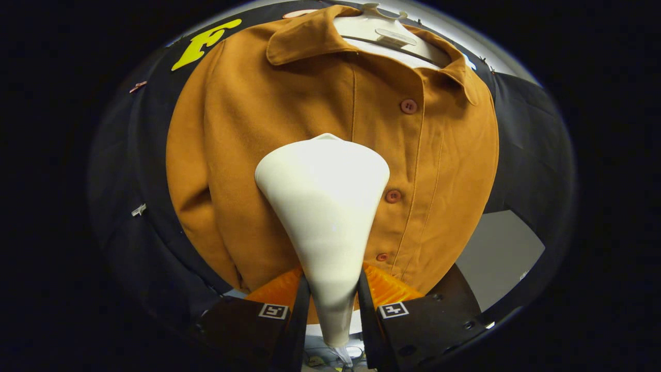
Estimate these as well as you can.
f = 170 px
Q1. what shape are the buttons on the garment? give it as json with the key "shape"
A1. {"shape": "round"}

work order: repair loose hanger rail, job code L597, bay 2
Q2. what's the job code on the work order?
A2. L597

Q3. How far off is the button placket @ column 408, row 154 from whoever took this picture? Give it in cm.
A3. 12.9 centimeters

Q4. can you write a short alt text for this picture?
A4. a gripper holds a smooth white object in front of a brown collared garment on a hanger.

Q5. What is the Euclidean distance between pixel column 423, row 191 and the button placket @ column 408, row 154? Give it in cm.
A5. 4.6 centimeters

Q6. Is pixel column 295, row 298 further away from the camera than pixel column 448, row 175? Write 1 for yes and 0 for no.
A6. 0

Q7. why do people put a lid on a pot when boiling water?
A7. it keeps the heat in so the water boils faster.

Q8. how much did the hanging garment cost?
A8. can't tell from a photo

